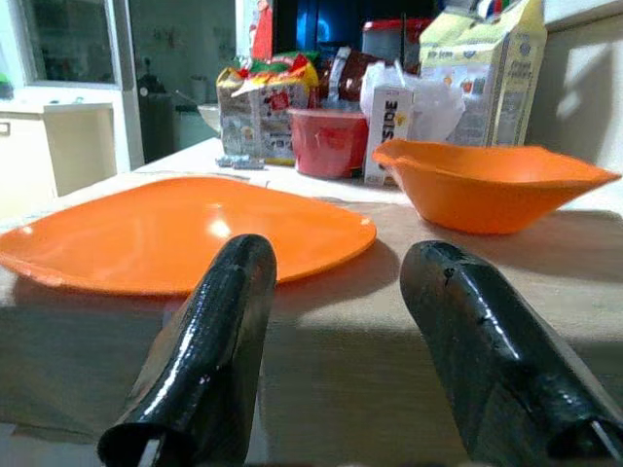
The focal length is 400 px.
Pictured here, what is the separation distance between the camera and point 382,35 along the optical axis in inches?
24.27

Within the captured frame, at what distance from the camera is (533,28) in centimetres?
46.1

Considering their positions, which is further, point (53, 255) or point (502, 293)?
point (53, 255)

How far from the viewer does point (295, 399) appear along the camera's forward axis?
8.13 inches

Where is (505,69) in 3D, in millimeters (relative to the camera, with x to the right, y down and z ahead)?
(226, -188, 463)

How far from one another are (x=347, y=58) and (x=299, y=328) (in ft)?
1.658

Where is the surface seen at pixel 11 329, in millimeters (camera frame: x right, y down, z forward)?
(-152, 51, 198)

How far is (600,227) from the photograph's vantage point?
0.354 meters

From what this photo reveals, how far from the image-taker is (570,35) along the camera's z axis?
0.518m

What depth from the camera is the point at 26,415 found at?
0.216 meters

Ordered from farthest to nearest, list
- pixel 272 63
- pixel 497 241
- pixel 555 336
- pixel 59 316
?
pixel 272 63 → pixel 497 241 → pixel 59 316 → pixel 555 336

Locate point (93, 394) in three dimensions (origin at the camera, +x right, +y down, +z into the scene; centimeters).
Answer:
(-11.7, 8.8, 20.9)

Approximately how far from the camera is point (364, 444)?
0.216m

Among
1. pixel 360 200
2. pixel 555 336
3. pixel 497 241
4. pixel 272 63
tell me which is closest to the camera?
pixel 555 336

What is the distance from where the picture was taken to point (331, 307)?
204 mm

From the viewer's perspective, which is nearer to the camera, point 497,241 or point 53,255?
point 53,255

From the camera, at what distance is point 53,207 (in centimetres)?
33.7

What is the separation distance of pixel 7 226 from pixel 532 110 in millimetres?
656

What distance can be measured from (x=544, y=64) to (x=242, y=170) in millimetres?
462

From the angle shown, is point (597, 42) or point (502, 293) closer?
point (502, 293)

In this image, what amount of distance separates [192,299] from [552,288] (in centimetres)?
23.7

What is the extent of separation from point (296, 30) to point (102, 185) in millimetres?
468

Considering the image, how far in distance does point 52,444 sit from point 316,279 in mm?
179
